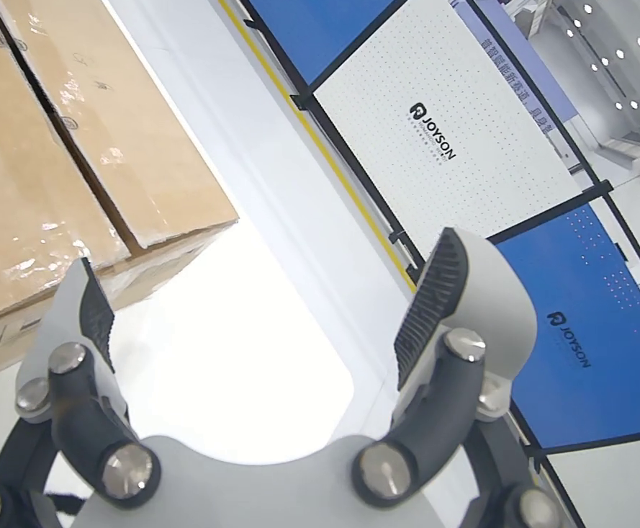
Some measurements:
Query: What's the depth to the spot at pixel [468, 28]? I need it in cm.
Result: About 183.2 centimetres from the camera.
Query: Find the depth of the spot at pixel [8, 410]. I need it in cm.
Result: Somewhere near 24.8 centimetres.
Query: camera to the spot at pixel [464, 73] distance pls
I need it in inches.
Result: 75.5 inches or so.
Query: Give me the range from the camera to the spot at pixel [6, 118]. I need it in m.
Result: Close to 0.152 metres.
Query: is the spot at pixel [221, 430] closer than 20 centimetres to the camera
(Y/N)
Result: N
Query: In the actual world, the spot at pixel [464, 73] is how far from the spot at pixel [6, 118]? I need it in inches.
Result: Close to 87.9 inches.
